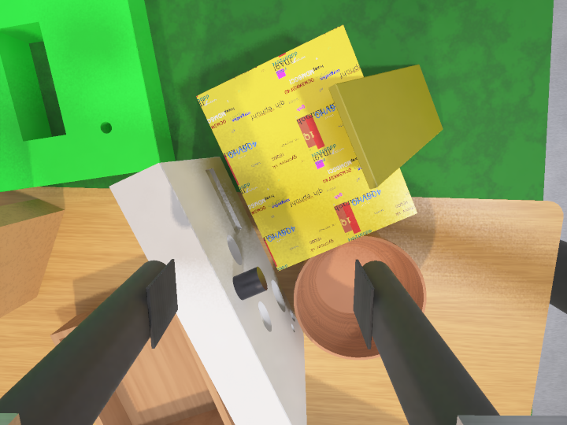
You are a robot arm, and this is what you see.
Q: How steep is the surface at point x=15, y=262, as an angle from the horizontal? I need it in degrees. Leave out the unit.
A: 90
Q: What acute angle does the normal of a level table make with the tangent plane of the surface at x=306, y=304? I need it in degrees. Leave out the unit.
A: 28
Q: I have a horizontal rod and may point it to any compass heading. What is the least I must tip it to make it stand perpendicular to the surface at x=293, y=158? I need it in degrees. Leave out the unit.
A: 90
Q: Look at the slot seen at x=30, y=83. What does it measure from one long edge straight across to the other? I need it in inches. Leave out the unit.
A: 1.3
